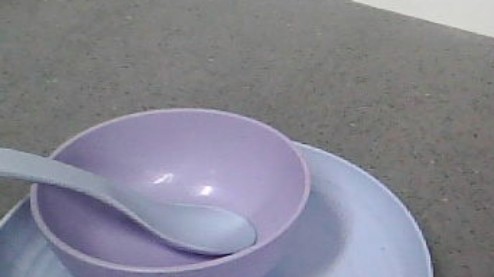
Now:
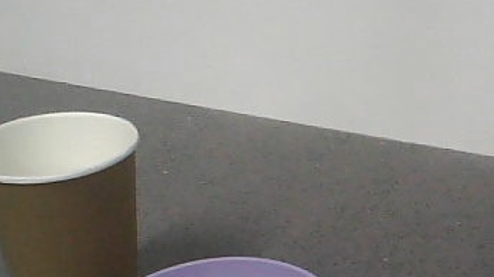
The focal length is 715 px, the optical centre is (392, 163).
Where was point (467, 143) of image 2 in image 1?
[443, 15]
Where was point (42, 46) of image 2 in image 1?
out of view
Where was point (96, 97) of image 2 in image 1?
out of view
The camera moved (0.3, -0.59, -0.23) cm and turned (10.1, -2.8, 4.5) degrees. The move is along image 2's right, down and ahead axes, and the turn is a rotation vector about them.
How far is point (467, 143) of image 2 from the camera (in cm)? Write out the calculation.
Same point in image 1: (443, 15)
Lens distortion: small
With the camera's turn undone = (443, 15) rotated by (-10.1, 2.8, -4.5) degrees = (470, 138)
Shift in y = 138 - 143 = -5 px, too small to triangulate
Estimated depth ≈ 72.4 cm
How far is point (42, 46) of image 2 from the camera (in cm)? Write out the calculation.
Same point in image 1: out of view, so can't triangulate
Estimated depth ≈ 85.1 cm
